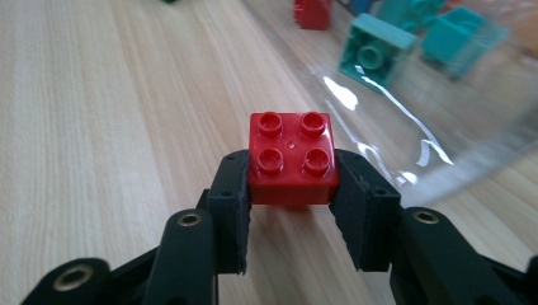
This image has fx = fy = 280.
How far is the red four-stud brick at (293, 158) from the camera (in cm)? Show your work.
Real size ≈ 3.1 cm
Endpoints: (293, 113), (293, 205)
Apparent size = 205 − 113 = 92 px
Distance = focal length × real size ÷ apparent size = 280 × 3.1 ÷ 92 = 9.4 cm
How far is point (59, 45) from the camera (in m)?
0.176
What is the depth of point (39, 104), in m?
0.149
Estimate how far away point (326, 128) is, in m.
0.093
